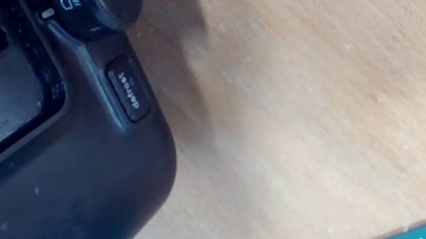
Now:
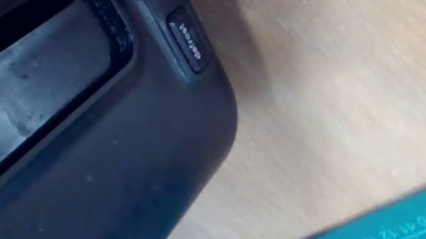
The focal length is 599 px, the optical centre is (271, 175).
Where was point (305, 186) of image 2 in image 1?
[244, 236]
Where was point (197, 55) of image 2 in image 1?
[135, 104]
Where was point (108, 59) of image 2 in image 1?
[39, 106]
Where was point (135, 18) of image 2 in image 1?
[71, 65]
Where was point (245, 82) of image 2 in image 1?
[189, 130]
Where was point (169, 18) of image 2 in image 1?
[109, 67]
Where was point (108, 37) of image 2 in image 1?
[42, 83]
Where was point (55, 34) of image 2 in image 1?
out of view
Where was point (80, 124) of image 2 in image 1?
[0, 171]
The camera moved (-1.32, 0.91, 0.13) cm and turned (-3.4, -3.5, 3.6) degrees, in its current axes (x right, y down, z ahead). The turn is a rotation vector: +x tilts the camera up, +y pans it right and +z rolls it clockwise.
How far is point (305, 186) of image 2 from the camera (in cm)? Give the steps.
In image 1: (244, 236)
Lens distortion: small
Corrected for the turn = (244, 236) rotated by (3.4, 3.5, -3.6) degrees = (283, 201)
Shift in x = 283 - 305 = -22 px
Pixels from centre = 283 - 271 = 12 px
Depth = (focal length * move right - pixels from centre * move ahead) / shift = (599 * (-1.32) - 12 * 0.13) / (-22) = (-790.68 - 1.56) / (-22) = -792.24 / (-22) = 36.0 cm
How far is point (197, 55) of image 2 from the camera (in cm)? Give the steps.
In image 1: (135, 104)
Lens distortion: small
Corrected for the turn = (135, 104) rotated by (3.4, 3.5, -3.6) degrees = (167, 76)
Shift in x = 167 - 197 = -30 px
Pixels from centre = 167 - 271 = -104 px
Depth = (focal length * move right - pixels from centre * move ahead) / shift = (599 * (-1.32) - (-104) * 0.13) / (-30) = (-790.68 - (-13.52)) / (-30) = -777.16 / (-30) = 25.9 cm
